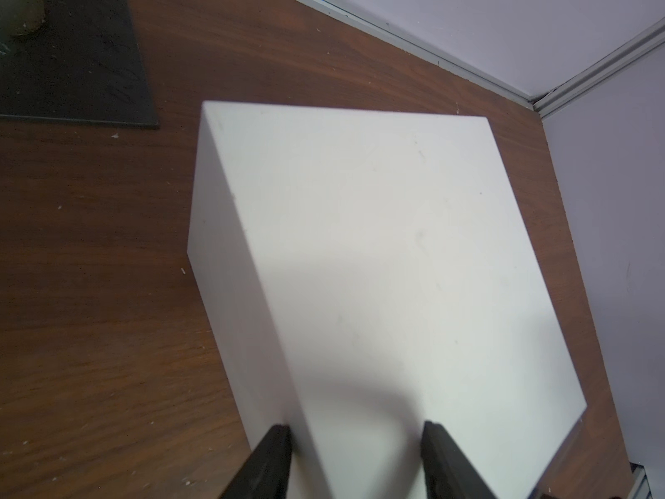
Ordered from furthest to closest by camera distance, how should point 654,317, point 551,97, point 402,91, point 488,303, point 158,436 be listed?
point 551,97 > point 654,317 > point 402,91 > point 158,436 > point 488,303

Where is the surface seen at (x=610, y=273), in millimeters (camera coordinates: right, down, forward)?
(546, 44, 507)

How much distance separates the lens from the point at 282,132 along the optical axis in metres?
0.094

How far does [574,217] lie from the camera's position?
555 millimetres

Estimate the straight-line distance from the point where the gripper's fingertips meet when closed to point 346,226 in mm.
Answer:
63

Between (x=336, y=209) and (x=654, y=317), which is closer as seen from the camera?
(x=336, y=209)

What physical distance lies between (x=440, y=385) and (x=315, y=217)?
2.73 inches

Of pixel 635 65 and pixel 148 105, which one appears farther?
pixel 635 65

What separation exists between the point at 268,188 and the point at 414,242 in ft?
0.187

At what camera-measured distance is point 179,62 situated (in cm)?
23.9

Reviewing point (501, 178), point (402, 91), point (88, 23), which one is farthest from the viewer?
point (402, 91)

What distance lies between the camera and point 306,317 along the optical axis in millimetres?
78

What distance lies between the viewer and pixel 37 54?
19.4 cm

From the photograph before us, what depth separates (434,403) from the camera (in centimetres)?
9.0

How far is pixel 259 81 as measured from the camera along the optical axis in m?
0.273

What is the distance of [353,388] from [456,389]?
4.6 centimetres

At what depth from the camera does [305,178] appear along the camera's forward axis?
9.2 centimetres

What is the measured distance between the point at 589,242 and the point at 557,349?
55.6 centimetres

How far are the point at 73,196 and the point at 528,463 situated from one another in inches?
11.05

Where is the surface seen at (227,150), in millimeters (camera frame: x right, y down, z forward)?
(-30, -26, 85)

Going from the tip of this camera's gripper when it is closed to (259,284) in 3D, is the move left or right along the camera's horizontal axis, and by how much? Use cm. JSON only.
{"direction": "left", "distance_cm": 2.7}

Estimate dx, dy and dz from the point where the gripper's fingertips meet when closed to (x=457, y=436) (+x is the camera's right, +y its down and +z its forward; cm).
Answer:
(3.7, 0.6, 0.0)

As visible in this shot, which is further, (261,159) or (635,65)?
(635,65)

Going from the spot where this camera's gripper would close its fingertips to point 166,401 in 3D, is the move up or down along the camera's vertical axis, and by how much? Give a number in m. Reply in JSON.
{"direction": "down", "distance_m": 0.034}

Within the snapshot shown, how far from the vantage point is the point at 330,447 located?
7.0 centimetres

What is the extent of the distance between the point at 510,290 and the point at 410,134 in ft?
0.287

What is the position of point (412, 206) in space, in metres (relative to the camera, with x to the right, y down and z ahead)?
(0.033, -0.016, 0.112)
